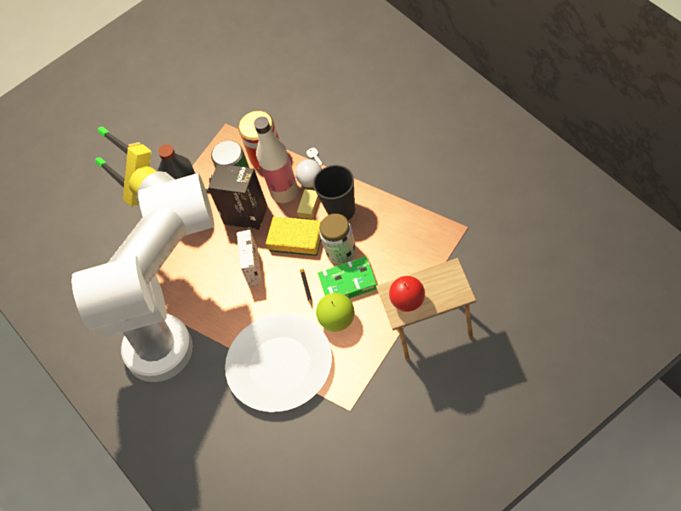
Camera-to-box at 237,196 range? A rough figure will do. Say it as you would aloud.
Two hundred thirty centimetres
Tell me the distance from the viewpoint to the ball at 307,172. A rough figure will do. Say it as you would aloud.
Two hundred thirty-eight centimetres
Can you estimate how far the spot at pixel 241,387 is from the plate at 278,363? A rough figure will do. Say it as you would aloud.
Eight centimetres
